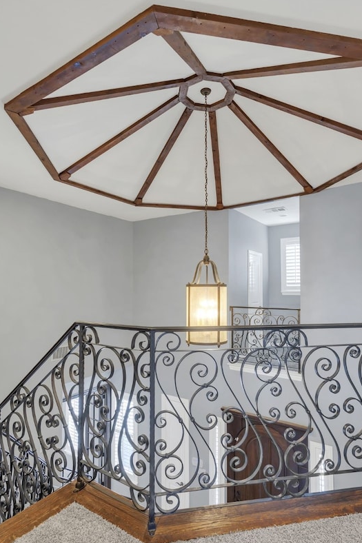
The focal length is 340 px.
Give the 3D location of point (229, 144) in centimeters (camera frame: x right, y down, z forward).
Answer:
(53, -138, 377)

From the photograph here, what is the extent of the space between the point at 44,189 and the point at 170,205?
1.83 metres

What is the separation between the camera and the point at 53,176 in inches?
161

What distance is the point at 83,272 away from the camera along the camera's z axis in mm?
6045

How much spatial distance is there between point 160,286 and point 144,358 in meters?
1.43

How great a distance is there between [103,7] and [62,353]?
4917 mm

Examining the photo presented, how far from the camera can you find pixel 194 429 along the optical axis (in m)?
5.80

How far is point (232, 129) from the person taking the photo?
3527mm

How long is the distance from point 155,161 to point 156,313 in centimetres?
333

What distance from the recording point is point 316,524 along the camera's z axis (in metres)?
1.64

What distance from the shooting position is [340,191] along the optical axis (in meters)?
4.64

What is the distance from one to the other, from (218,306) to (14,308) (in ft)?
11.3

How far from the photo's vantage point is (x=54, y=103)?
273 centimetres

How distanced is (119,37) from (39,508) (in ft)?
8.87

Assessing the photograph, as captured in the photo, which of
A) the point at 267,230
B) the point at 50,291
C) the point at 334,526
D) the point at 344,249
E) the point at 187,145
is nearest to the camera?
the point at 334,526

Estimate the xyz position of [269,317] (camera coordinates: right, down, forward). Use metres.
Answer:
(1.81, 0.94, 6.91)

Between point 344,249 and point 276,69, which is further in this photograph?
point 344,249

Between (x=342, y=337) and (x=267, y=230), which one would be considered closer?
(x=342, y=337)

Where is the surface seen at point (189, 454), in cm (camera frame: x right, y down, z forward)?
(15, 328, 602)

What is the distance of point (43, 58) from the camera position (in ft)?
7.51

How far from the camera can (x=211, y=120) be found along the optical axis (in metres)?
3.38

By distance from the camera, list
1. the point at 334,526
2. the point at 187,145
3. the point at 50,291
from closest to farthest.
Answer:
the point at 334,526 < the point at 187,145 < the point at 50,291

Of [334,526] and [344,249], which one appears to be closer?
[334,526]
